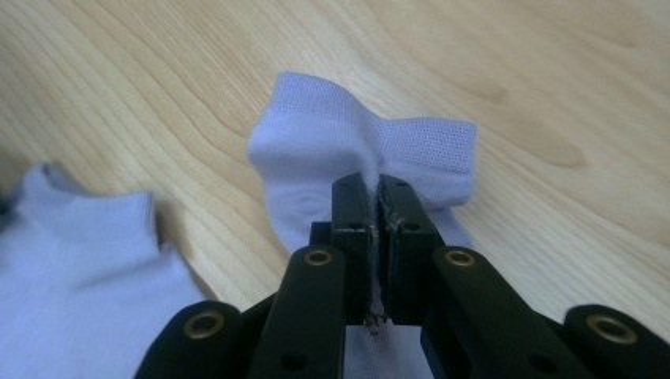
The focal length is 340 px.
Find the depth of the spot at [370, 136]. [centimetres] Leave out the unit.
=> 10.0
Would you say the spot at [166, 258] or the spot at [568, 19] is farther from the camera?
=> spot at [568, 19]
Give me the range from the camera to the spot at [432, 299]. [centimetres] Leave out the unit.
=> 7.1
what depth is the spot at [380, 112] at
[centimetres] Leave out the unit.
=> 15.1
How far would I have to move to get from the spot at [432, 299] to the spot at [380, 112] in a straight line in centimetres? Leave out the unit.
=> 9.8
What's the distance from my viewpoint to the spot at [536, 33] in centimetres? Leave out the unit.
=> 15.9
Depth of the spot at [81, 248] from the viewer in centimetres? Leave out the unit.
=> 13.2
